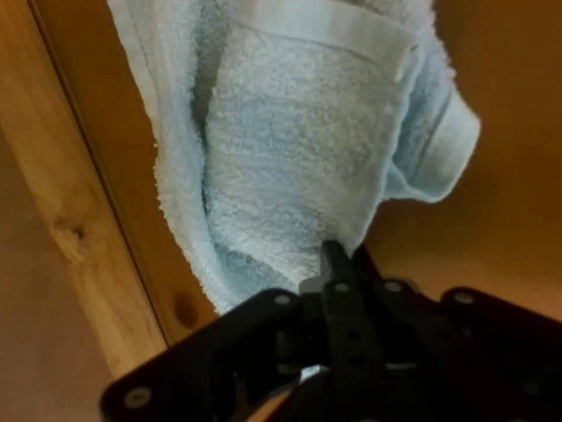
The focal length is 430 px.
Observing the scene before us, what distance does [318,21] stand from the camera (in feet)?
0.46

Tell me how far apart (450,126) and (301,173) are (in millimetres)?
51

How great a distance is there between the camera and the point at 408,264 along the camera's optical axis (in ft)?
0.56

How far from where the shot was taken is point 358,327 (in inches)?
3.96

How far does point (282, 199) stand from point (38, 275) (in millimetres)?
165

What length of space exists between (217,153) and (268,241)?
0.04 meters

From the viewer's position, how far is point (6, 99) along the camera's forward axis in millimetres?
238

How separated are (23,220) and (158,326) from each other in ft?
0.36

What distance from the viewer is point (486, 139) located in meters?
0.14

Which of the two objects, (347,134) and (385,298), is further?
(347,134)

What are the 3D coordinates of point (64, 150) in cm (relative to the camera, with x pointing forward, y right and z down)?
(25.8, -13.2, -3.7)

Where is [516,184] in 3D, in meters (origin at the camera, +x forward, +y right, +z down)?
(0.136, 0.073, -0.008)

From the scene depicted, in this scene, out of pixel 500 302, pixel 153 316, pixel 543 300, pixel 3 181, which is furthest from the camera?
pixel 153 316

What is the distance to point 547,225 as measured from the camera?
0.14 metres

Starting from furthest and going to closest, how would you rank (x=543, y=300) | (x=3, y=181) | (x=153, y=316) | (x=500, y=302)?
(x=153, y=316) > (x=3, y=181) > (x=543, y=300) > (x=500, y=302)

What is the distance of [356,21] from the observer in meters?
0.14

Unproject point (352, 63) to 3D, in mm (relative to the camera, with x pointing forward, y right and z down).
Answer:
(140, 23, -48)

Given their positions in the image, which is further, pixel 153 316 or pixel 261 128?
pixel 153 316

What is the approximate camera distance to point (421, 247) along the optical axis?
16.4 centimetres

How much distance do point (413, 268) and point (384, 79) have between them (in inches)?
2.91

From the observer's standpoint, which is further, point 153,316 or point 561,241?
point 153,316

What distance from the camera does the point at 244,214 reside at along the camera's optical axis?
165mm

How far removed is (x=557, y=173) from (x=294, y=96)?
3.29 inches
